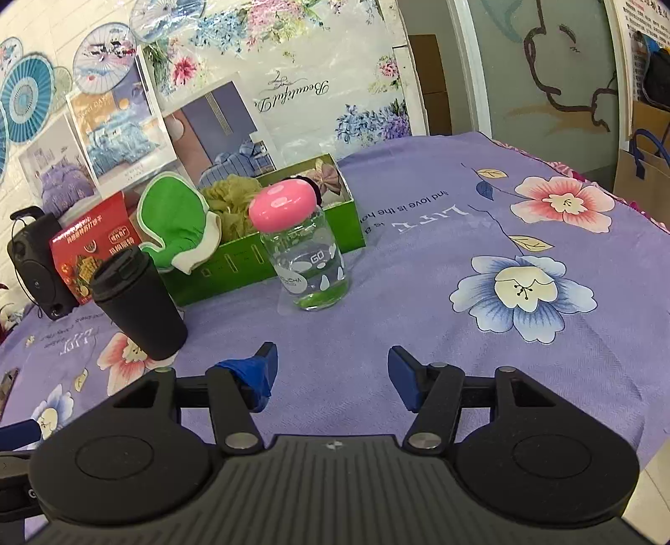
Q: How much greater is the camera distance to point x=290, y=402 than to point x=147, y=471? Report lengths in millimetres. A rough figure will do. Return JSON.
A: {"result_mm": 196}
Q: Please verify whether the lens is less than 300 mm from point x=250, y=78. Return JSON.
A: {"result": false}
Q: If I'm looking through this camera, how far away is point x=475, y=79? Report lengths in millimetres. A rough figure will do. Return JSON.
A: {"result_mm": 559}
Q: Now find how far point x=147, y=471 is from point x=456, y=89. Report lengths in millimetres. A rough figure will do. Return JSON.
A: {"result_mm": 790}
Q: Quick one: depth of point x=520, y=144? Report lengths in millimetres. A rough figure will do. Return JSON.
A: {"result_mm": 678}
